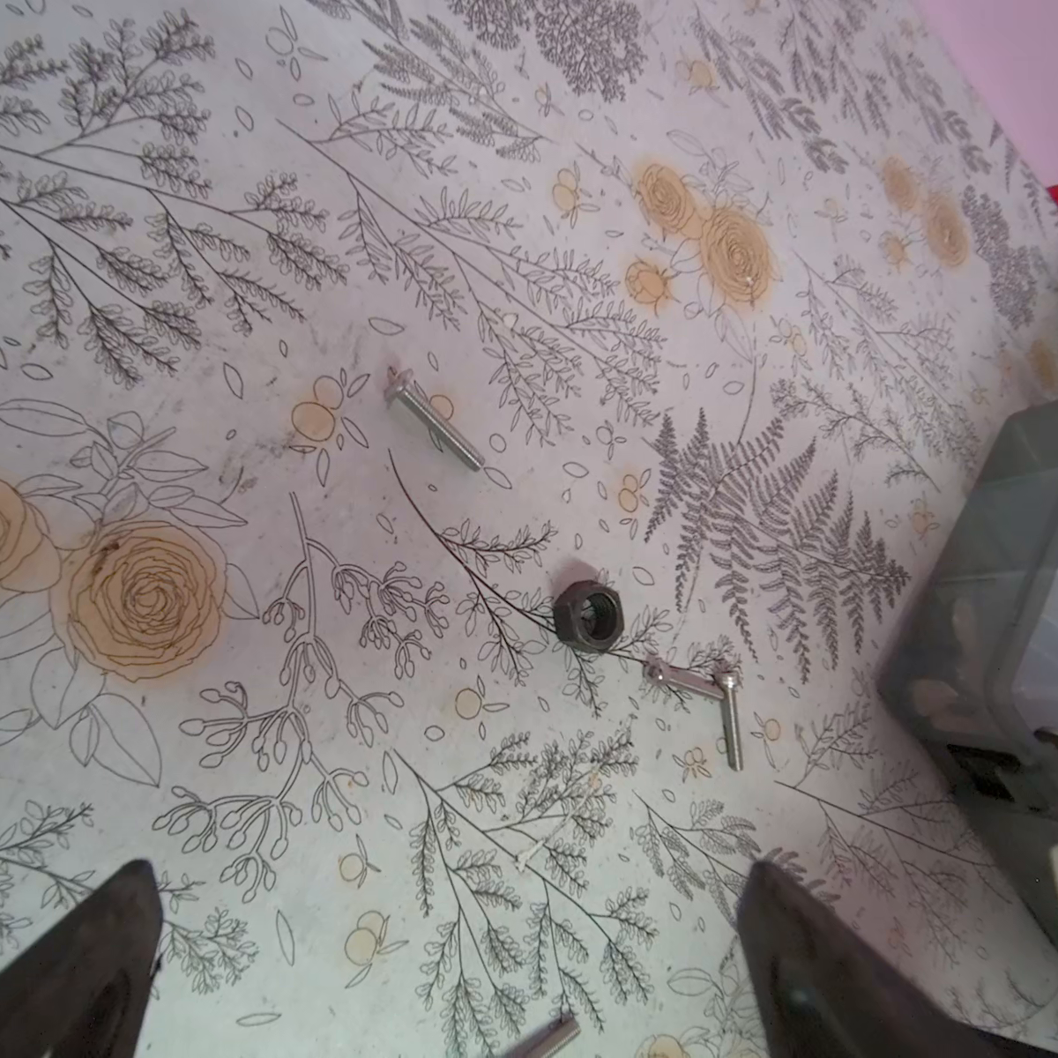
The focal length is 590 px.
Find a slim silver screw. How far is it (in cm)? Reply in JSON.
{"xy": [403, 391], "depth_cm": 18.2}
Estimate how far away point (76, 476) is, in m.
0.15
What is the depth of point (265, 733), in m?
0.16
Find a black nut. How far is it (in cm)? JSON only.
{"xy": [585, 607], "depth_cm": 20.4}
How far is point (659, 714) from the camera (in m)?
0.21
